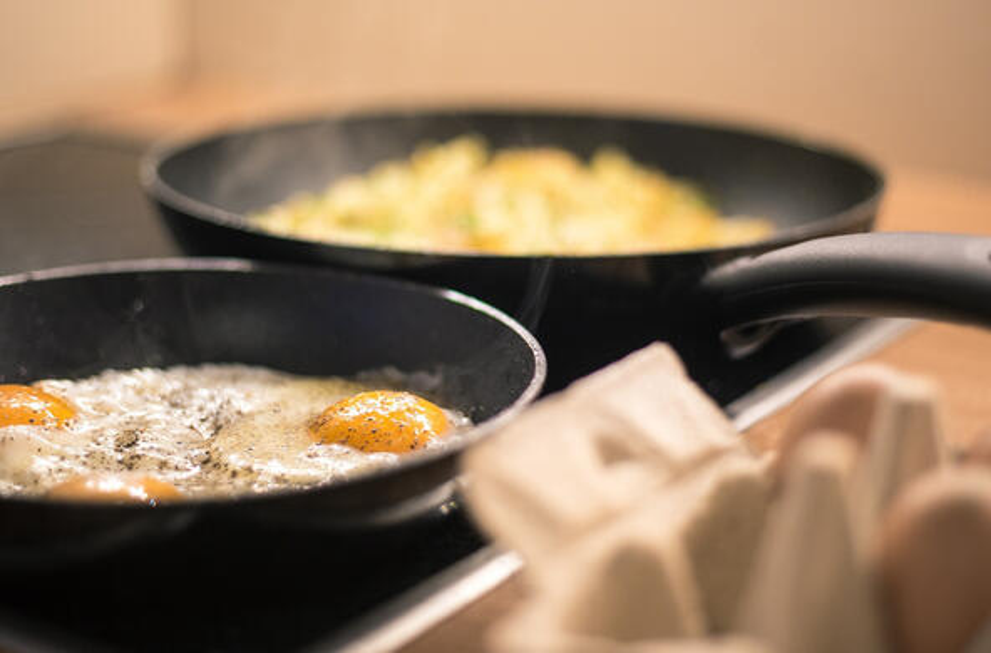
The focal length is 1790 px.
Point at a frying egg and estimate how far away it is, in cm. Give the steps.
Location: (382, 422)
Opposite edges: (312, 426), (447, 421)
Span in the image = sqrt((447 - 312)^2 + (426 - 421)^2) = 135 px
Actual span: about 3.9 cm
Distance from the camera = focal length * actual span / span in the image = 1790 * 3.9 / 135 = 51.7 cm
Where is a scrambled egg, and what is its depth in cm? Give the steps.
Location: (511, 206)
Opposite edges: (250, 216), (767, 221)
Span in the image = sqrt((767 - 250)^2 + (221 - 216)^2) = 517 px
Actual span: about 22.6 cm
Distance from the camera = focal length * actual span / span in the image = 1790 * 22.6 / 517 = 78.2 cm
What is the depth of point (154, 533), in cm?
42.7
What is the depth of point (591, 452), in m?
0.411
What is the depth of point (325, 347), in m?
0.566
